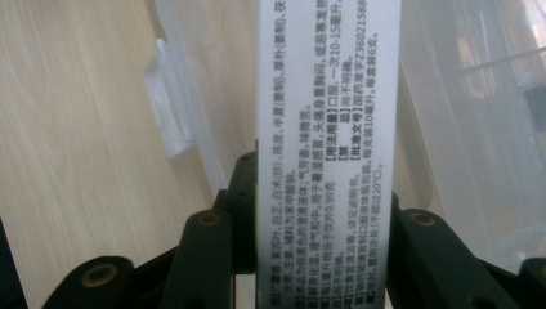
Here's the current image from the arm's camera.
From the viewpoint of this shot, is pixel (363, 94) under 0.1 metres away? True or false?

True

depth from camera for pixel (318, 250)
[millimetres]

About 68 millimetres

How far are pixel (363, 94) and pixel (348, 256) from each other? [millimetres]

About 39 millimetres

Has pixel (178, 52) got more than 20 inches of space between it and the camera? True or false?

False

